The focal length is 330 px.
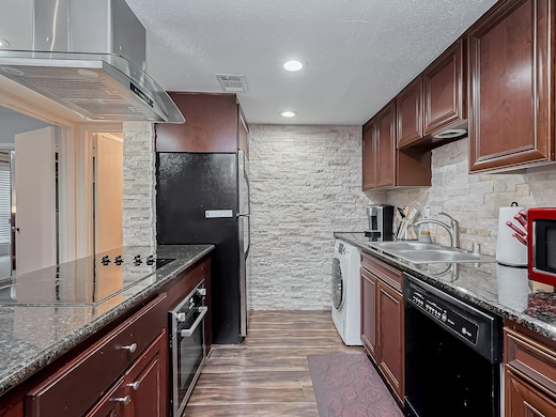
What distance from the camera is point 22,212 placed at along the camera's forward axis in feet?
12.4

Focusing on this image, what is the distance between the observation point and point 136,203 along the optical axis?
289 cm

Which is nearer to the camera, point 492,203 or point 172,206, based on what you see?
point 492,203

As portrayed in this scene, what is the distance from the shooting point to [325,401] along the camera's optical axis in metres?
2.11

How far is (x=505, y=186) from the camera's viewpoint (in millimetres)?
1927

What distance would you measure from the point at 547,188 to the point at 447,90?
2.59 feet

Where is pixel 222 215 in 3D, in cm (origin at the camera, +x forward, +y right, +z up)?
(295, -48, -6)

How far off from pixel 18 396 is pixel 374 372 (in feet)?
7.52

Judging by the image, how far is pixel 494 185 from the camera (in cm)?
203

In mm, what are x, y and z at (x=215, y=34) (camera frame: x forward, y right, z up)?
(1894, -349, 980)

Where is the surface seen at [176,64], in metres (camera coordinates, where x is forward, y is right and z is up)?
(2.33, -0.69, 0.99)

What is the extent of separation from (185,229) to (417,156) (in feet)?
7.13

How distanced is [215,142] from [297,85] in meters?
0.86

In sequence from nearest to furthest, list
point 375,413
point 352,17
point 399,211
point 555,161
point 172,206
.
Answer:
1. point 555,161
2. point 352,17
3. point 375,413
4. point 172,206
5. point 399,211

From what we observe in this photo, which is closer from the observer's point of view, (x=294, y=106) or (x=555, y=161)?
(x=555, y=161)

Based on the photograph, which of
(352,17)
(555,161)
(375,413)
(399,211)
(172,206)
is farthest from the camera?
(399,211)

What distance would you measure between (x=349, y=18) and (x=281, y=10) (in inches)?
13.9

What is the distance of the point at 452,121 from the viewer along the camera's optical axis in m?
1.92

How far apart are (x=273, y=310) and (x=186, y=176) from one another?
1.97 meters

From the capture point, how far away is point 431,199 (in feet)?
9.48

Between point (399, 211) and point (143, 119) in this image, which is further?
point (399, 211)

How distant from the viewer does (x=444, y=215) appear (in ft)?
8.44

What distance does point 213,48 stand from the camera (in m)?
2.07
